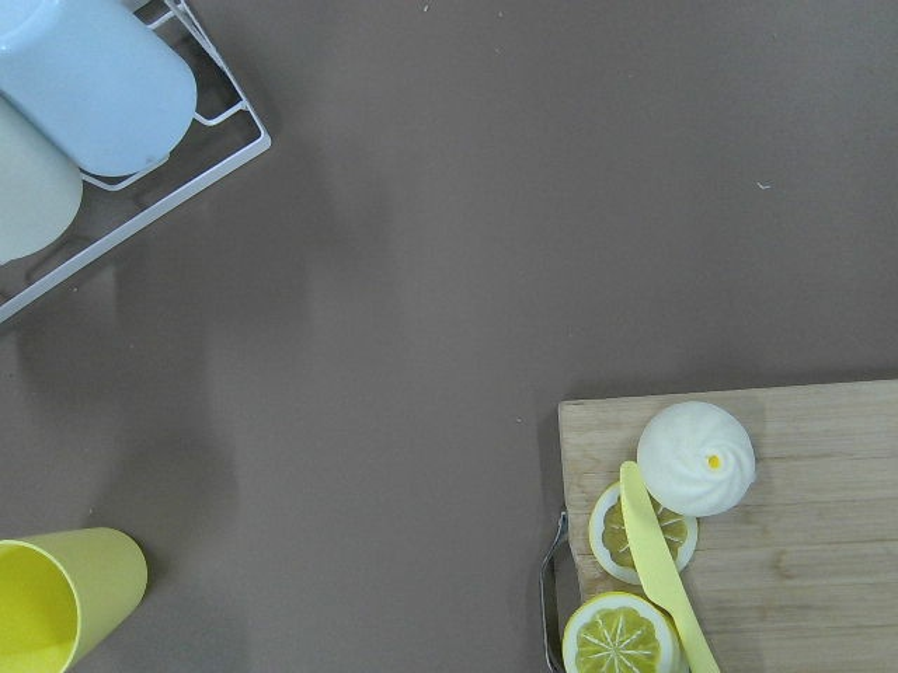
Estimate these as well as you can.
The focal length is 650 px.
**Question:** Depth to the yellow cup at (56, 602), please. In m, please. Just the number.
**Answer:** 0.375

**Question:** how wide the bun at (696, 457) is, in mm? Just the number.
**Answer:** 56

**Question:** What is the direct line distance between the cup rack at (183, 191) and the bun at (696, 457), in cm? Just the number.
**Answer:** 33.5

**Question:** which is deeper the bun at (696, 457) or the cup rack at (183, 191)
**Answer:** cup rack

